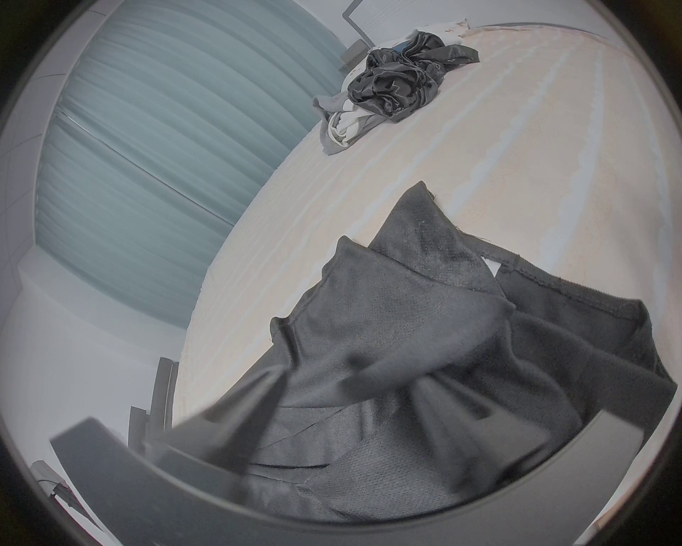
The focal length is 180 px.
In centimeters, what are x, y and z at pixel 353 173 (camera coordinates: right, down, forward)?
(2.1, -15.2, 25.8)

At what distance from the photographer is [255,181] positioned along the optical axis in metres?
1.30

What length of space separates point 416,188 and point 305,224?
0.20 m

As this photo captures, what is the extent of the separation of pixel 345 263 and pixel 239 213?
1598 millimetres

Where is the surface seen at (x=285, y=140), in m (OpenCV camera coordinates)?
(-0.421, -1.018, 1.187)

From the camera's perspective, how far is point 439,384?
0.07 metres

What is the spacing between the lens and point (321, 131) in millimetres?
353

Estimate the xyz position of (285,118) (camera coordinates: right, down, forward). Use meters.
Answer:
(-0.407, -1.150, 1.085)

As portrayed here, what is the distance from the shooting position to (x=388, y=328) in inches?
4.42

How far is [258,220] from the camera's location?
23.39 inches

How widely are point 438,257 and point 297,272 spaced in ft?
0.58

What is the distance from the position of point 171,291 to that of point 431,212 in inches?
92.99

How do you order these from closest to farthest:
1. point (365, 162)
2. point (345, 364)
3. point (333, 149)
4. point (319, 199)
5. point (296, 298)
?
1. point (345, 364)
2. point (296, 298)
3. point (365, 162)
4. point (319, 199)
5. point (333, 149)

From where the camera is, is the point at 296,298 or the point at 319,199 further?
the point at 319,199

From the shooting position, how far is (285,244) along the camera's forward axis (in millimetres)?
311

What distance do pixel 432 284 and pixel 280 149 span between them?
1.56 meters

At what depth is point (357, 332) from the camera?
0.417 ft

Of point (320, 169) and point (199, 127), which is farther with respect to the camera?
point (199, 127)

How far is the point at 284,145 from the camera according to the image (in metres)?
1.21

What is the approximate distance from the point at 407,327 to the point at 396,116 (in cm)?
32.1

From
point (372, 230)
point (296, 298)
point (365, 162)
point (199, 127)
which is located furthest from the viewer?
point (199, 127)

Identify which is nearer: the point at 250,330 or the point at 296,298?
the point at 296,298

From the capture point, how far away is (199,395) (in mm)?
331
